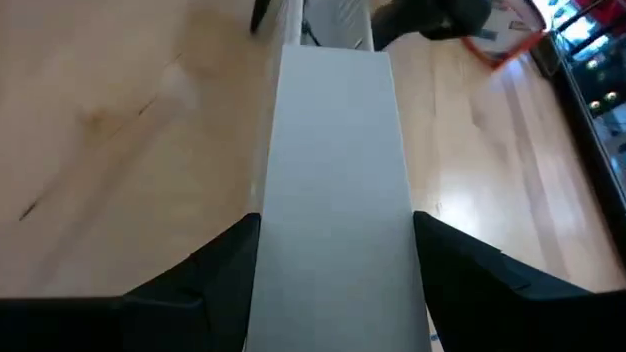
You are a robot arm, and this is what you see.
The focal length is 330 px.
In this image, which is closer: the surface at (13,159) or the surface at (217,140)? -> the surface at (13,159)
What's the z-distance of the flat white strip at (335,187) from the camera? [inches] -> ~4.0 inches
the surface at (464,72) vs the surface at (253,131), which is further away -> the surface at (464,72)
